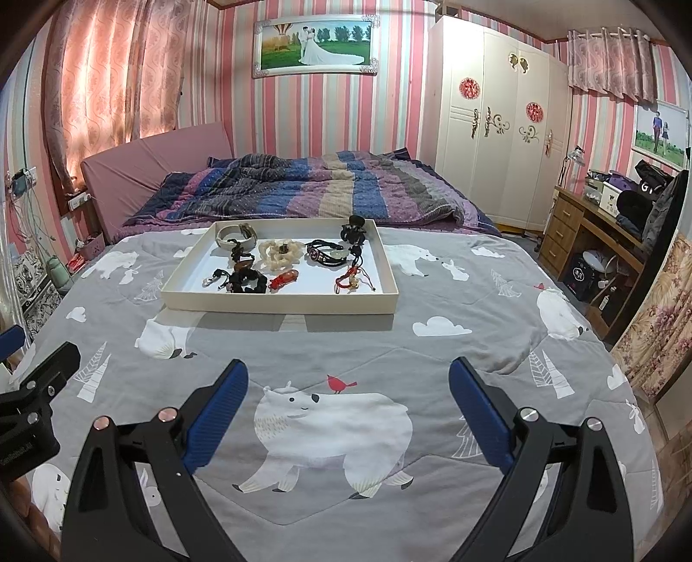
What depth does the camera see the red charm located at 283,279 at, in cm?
39.0
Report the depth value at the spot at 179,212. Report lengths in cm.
128.3
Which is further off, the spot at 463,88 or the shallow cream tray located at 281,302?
spot at 463,88
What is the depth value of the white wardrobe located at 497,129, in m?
1.933
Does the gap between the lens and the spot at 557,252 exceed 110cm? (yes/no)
yes
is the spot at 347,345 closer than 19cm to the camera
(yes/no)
no
